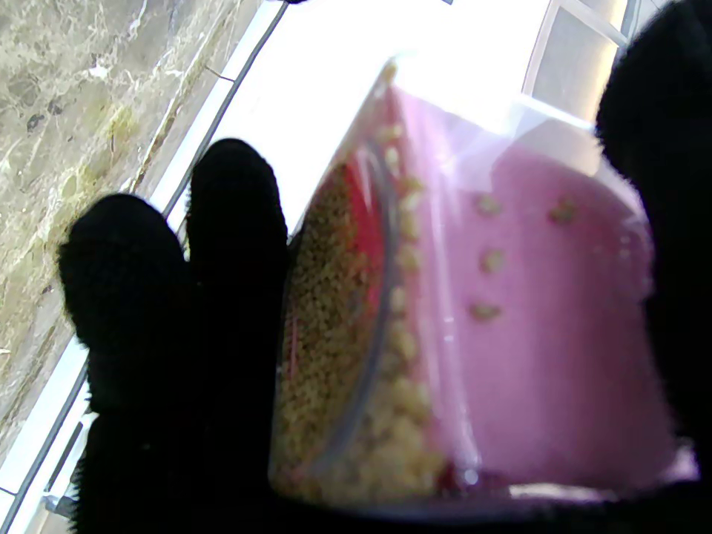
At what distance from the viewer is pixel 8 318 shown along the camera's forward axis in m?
0.294

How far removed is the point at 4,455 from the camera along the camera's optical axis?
1.252 feet

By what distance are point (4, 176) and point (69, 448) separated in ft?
0.990

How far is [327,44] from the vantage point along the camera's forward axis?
0.533 metres

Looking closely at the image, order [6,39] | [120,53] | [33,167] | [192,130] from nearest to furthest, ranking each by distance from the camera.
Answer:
[6,39] < [33,167] < [120,53] < [192,130]

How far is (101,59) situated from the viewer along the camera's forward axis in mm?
267

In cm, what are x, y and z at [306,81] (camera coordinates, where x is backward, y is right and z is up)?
(-51.7, -6.2, 23.7)

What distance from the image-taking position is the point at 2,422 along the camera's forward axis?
1.151 feet

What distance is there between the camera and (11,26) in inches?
7.45

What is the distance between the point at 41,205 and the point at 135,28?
140 mm

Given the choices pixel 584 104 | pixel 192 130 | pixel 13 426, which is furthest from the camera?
pixel 584 104

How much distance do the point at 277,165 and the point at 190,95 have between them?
0.117 m

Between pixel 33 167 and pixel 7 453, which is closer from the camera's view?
pixel 33 167

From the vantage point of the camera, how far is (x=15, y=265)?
0.905 ft

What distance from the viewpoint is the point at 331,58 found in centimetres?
52.7

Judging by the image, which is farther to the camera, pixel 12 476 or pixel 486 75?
pixel 486 75

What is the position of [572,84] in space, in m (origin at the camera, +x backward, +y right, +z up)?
(-0.570, 0.311, 0.262)

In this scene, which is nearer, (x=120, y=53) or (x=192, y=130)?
(x=120, y=53)

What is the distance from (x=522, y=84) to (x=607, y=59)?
0.162 metres

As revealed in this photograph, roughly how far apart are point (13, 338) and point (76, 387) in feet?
0.399

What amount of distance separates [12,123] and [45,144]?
3.4 centimetres

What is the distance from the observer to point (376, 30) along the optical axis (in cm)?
53.9

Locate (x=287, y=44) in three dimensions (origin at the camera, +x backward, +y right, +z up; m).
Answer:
(-0.534, -0.090, 0.292)
